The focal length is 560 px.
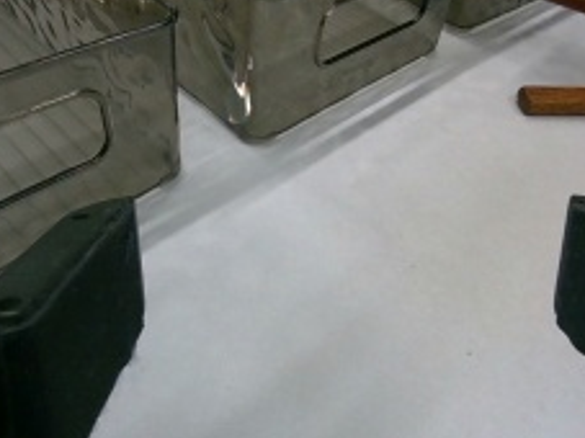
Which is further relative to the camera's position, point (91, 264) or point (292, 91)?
point (292, 91)

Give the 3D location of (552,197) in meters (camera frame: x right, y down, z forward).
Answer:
(0.122, -0.010, 0.257)

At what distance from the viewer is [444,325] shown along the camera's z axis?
0.678 ft

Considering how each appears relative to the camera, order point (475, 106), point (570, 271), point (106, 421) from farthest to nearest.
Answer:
1. point (475, 106)
2. point (106, 421)
3. point (570, 271)

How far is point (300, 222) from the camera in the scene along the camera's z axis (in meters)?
0.234

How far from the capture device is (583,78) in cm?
33.0

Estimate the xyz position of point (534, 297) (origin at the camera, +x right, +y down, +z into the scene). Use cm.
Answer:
(9.5, 3.1, 21.8)

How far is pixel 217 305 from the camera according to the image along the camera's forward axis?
8.05 inches

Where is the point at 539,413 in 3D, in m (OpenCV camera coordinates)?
(0.082, 0.065, 0.187)

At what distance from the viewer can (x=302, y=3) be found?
0.219m

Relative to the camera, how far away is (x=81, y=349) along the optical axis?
0.076 meters

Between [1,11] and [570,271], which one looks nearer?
[570,271]

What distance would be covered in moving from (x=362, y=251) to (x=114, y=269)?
5.94 inches

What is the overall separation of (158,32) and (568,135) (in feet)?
0.719

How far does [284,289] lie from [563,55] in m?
0.258

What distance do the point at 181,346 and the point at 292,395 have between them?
41 mm

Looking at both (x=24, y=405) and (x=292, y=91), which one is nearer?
(x=24, y=405)

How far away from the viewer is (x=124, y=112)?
7.81 inches

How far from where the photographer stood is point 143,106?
203mm

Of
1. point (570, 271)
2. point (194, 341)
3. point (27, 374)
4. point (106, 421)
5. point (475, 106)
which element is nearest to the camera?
point (27, 374)

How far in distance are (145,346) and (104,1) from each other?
13.8cm

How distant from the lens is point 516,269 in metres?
0.227

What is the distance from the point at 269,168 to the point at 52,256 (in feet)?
0.593
